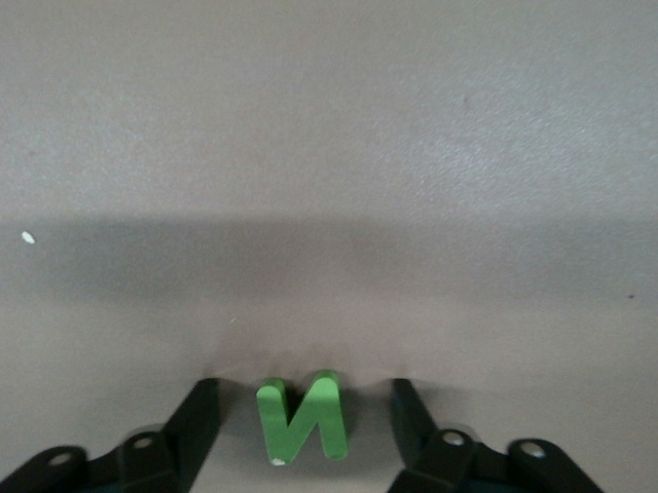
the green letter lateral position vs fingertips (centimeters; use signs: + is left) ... +0.6
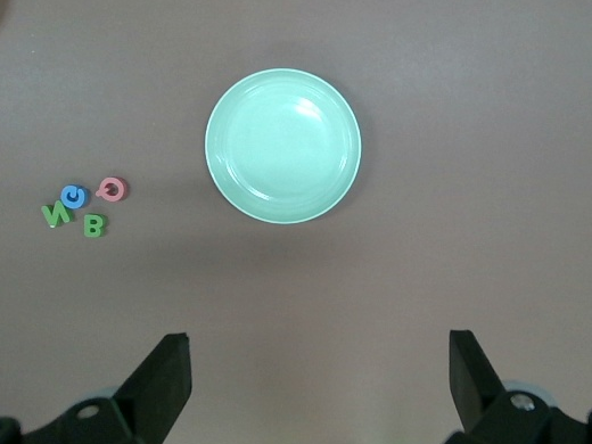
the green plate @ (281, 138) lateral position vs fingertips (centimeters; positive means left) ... +7.3
